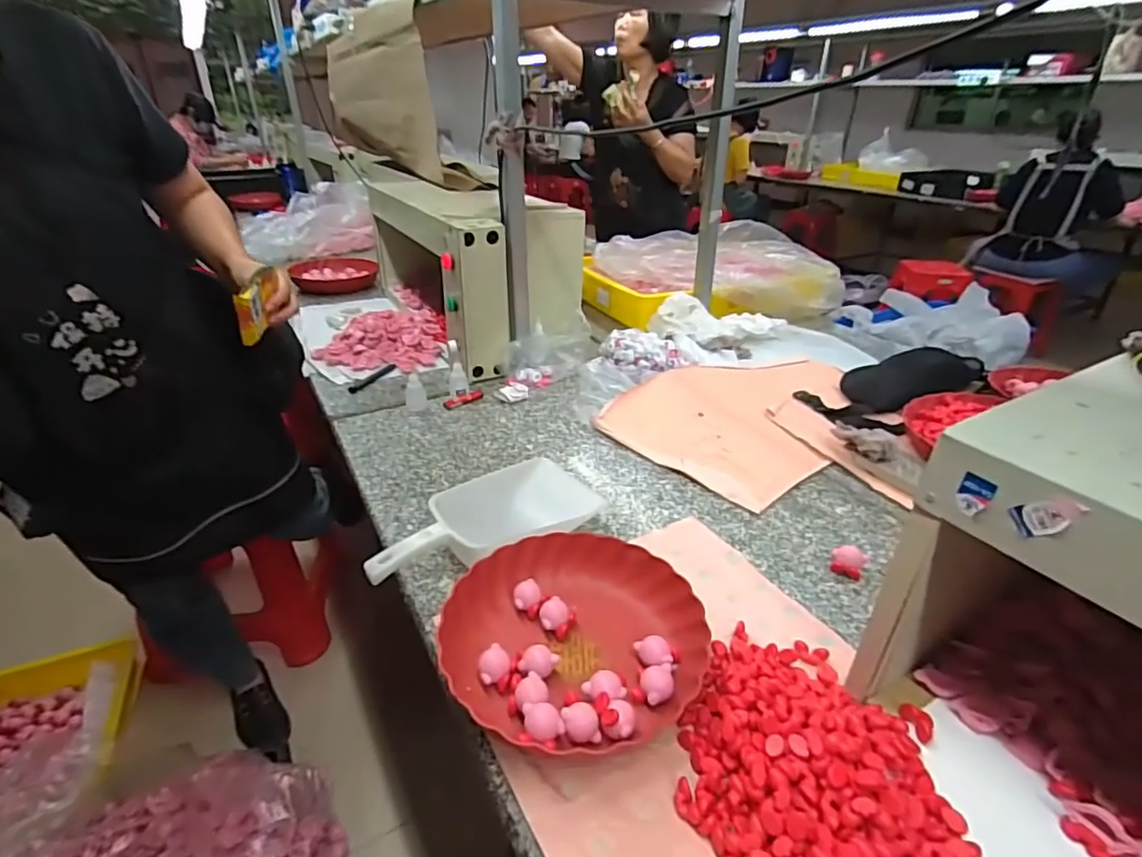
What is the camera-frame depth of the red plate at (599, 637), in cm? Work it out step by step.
Opposite edges: (436, 640), (710, 640)
Actual span across the view ~ 26.3 cm
Apparent span = 710 - 436 = 274 px
Focal length ~ 570 px
Depth = focal length * actual span / apparent span = 570 * 26.3 / 274 = 54.7 cm
